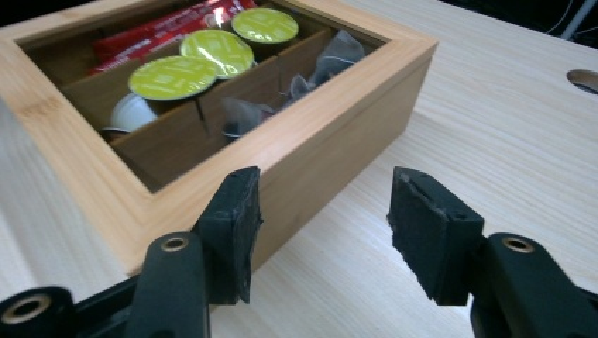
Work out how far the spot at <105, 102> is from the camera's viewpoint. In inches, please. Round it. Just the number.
8
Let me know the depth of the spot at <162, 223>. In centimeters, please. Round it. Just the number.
12
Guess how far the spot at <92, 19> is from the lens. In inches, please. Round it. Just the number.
9
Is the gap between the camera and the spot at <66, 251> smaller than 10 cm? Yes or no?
no
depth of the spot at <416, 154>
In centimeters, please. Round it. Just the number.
26
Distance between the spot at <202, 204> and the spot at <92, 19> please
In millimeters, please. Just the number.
208
